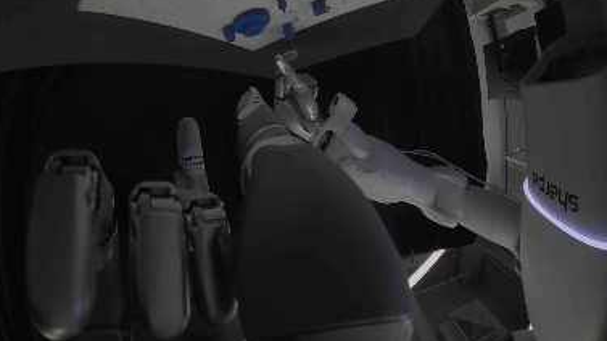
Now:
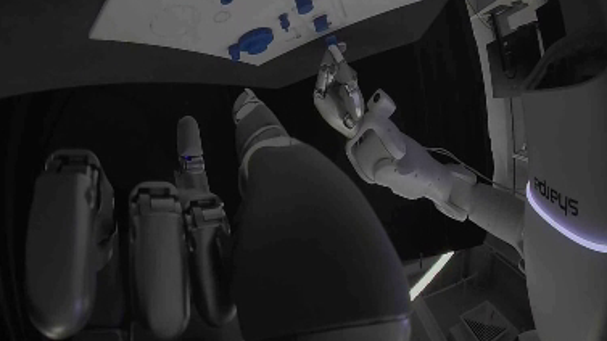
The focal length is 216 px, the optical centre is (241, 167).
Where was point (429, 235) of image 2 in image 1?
[420, 232]
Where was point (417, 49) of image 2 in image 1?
[414, 46]
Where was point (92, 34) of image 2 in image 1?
[81, 5]
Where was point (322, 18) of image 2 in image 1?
[321, 2]
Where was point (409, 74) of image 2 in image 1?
[405, 71]
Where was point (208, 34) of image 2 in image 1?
[202, 11]
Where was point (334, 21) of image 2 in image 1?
[332, 6]
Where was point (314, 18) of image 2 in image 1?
[312, 1]
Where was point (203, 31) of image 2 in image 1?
[197, 7]
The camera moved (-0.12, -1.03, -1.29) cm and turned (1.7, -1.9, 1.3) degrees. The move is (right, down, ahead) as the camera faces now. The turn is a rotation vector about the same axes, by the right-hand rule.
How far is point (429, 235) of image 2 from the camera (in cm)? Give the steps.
In image 1: (420, 232)
Lens distortion: too large to triangulate
Depth by eye ≈ 106.8 cm
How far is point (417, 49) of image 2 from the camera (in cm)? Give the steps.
In image 1: (414, 46)
Lens distortion: too large to triangulate
Depth by eye ≈ 98.9 cm
